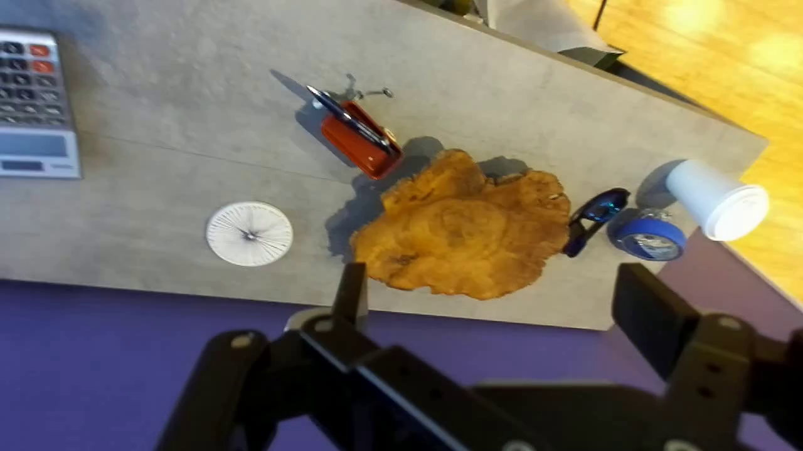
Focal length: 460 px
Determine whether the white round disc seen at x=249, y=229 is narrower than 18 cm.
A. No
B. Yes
B.
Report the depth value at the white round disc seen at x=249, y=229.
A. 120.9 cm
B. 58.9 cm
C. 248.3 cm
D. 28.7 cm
B.
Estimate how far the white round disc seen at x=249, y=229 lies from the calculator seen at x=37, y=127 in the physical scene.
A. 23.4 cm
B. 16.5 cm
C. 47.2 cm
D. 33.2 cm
A.
